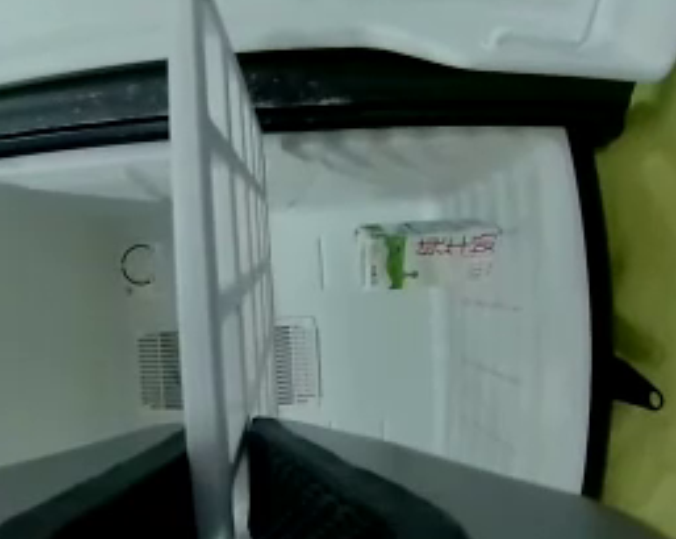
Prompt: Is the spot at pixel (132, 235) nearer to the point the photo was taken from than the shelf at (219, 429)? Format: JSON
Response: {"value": false}

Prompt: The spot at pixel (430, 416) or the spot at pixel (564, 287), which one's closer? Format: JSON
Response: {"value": "spot at pixel (564, 287)"}

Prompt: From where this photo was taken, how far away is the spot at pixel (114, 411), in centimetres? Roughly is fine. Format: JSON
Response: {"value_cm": 39}

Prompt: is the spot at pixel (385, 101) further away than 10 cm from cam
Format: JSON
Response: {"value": true}

